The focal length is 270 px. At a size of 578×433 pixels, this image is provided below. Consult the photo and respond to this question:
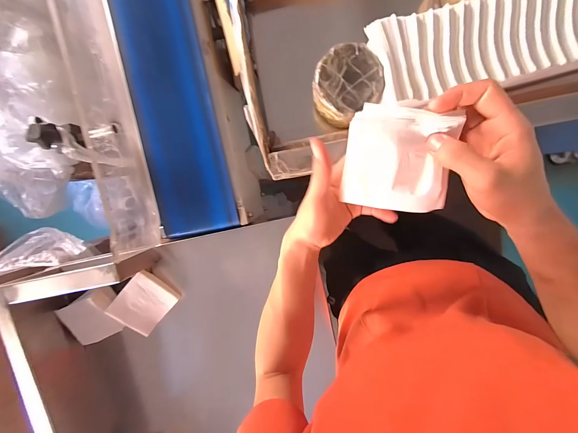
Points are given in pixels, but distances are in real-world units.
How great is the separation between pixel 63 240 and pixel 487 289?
35.61 inches

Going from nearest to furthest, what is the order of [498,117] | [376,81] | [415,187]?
[498,117]
[415,187]
[376,81]

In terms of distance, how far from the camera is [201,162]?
1.578ft

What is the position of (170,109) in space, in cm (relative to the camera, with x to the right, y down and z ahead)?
(-20.6, -18.6, 46.8)

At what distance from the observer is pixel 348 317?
0.437m

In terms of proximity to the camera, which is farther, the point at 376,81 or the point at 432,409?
the point at 376,81

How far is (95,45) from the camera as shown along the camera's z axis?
16.35 inches

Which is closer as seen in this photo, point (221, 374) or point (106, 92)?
point (106, 92)

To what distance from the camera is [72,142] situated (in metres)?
0.422

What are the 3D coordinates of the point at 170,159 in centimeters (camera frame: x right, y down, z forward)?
(-21.0, -10.0, 48.0)

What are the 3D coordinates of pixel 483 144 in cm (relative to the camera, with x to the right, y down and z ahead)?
(17.7, -6.5, 24.5)

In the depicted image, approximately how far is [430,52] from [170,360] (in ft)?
2.704

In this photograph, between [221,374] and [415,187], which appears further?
[221,374]

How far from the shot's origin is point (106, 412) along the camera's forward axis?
564mm

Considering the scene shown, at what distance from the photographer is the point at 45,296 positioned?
1.588 feet

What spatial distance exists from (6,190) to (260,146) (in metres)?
0.768

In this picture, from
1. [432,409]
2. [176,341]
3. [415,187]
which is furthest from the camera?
[176,341]

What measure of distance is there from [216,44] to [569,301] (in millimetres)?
625

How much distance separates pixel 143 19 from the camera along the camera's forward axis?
0.451 metres

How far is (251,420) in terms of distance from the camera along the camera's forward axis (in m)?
0.307

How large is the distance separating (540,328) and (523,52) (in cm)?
32.7

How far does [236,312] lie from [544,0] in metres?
0.836

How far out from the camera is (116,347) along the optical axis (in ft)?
1.985
